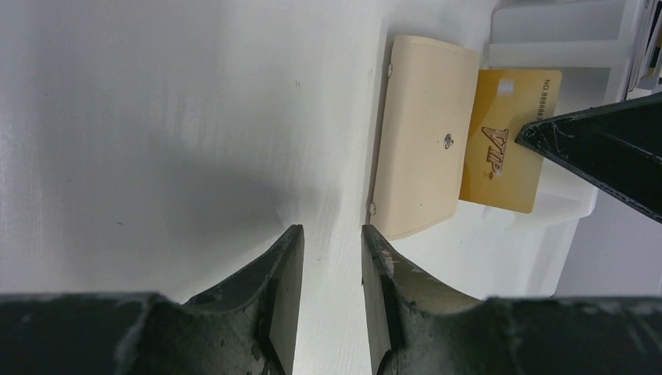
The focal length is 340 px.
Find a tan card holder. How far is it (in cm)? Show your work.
Pixel: (431, 91)
Edges: (411, 234), (437, 41)
Span in pixels = sqrt((437 - 411)**2 + (234 - 41)**2) = 195 px
Physical span ~ 10.3 cm
Depth = focal length * physical span / span in pixels = 340 * 10.3 / 195 = 18.0 cm
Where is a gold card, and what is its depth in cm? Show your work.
Pixel: (516, 93)
Edges: (496, 207), (521, 70)
Span in pixels = sqrt((521 - 496)**2 + (207 - 70)**2) = 139 px
Physical span ~ 8.3 cm
Depth = focal length * physical span / span in pixels = 340 * 8.3 / 139 = 20.3 cm
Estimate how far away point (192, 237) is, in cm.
12.4
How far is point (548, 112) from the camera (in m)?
0.193
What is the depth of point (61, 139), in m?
0.091
